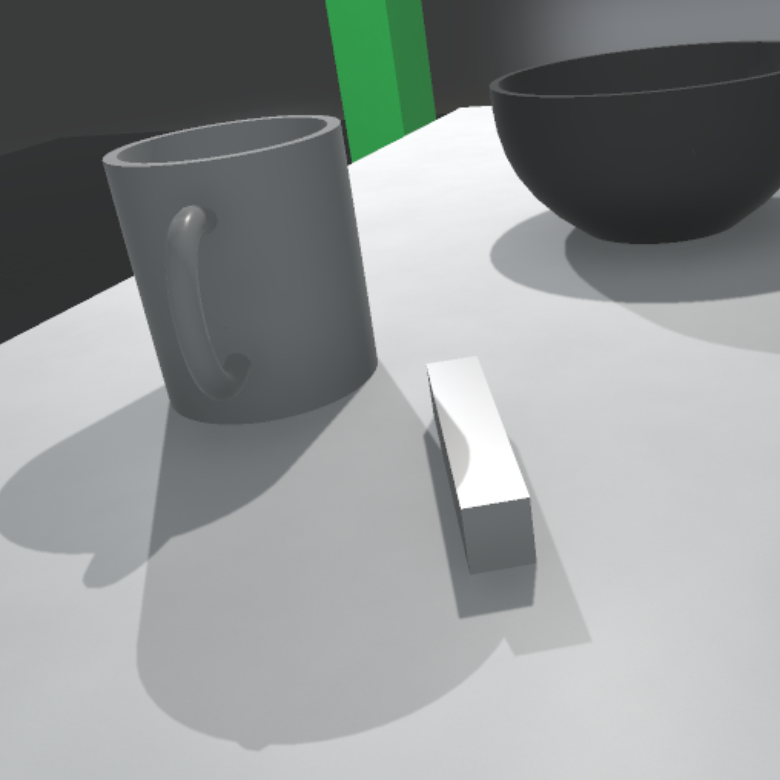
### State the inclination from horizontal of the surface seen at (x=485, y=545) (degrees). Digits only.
90

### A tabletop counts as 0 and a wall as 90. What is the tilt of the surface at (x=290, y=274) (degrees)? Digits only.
89

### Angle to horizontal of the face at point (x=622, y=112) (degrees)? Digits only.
89

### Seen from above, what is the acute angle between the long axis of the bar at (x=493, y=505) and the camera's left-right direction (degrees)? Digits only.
87

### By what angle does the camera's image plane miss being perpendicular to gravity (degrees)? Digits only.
66

